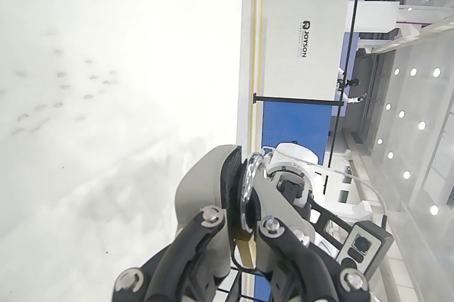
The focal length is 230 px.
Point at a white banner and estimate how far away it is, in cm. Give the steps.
Position in the image: (304, 7)
Edges: (263, 35), (343, 36)
Size in the image = √((343 - 263)² + (36 - 35)²) = 80 px
Actual size ≈ 103.0 cm
Depth = focal length · actual size / size in the image = 230 · 103.0 / 80 = 296.1 cm
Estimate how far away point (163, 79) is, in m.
0.30
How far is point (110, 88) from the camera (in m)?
0.23
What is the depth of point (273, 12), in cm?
290.1
